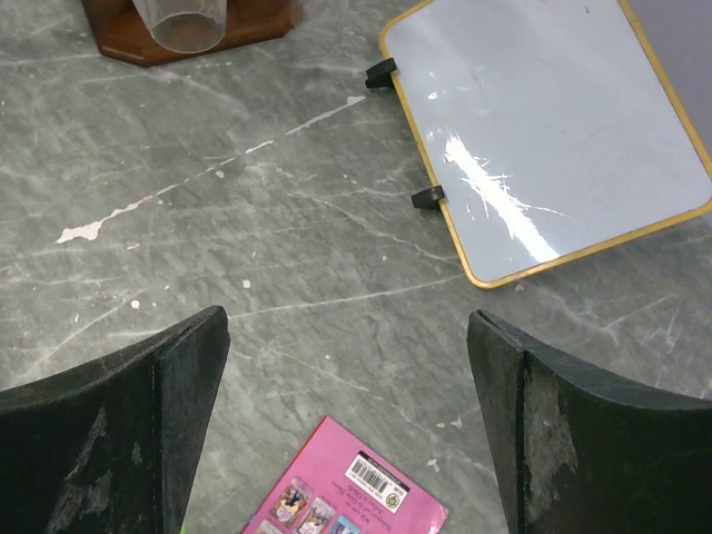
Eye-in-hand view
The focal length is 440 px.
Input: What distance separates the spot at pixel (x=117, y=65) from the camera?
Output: roughly 0.43m
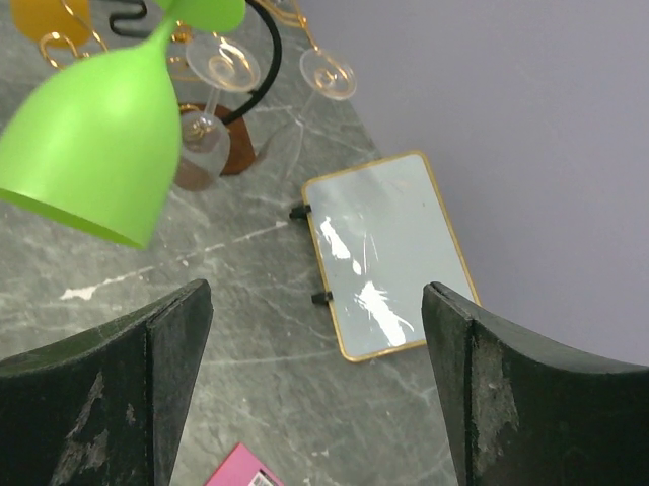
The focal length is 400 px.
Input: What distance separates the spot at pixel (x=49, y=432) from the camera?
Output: roughly 0.06m
